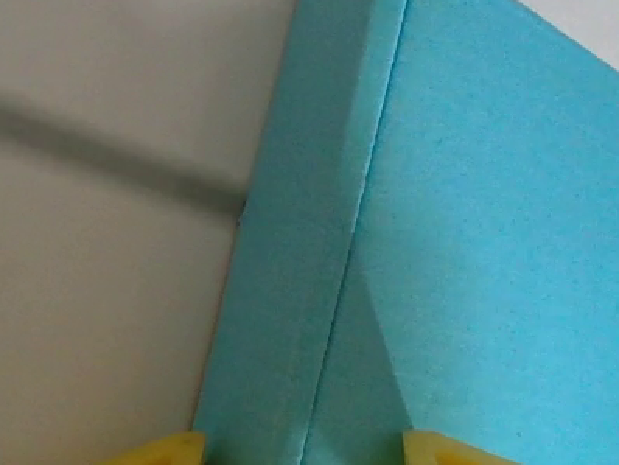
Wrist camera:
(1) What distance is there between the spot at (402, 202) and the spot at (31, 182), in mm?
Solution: about 54 mm
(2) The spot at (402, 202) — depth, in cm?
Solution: about 9 cm
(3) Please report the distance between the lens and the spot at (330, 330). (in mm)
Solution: about 83 mm
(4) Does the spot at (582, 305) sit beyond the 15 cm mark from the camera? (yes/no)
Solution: no
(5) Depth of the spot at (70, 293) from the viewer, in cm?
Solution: about 9 cm
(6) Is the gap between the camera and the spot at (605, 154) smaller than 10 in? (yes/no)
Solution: yes
